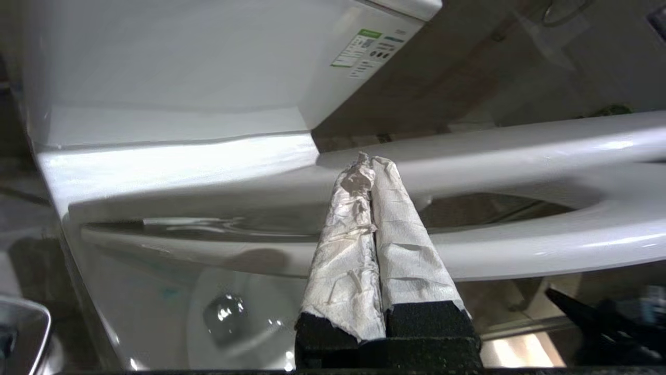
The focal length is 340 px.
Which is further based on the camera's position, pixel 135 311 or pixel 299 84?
pixel 299 84

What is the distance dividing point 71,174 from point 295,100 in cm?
29.4

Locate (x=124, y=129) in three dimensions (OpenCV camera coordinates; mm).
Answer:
(-242, -72, 388)

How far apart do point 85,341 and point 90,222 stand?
46.9 centimetres

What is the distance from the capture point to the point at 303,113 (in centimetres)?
54.6

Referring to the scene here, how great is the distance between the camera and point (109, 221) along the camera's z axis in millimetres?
375

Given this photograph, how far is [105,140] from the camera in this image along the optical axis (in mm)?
390

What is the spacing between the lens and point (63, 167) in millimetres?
376

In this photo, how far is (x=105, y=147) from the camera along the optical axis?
15.77 inches

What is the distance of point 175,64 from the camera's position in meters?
0.33

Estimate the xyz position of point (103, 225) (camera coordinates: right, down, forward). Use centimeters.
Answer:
(-25.4, 3.7, 36.8)

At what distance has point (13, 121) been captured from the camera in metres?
0.62

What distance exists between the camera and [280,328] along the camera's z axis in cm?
60.9

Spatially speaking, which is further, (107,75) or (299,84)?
(299,84)

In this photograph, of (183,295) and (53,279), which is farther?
(53,279)

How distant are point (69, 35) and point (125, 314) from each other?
27.1 cm

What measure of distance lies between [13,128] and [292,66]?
23.04 inches
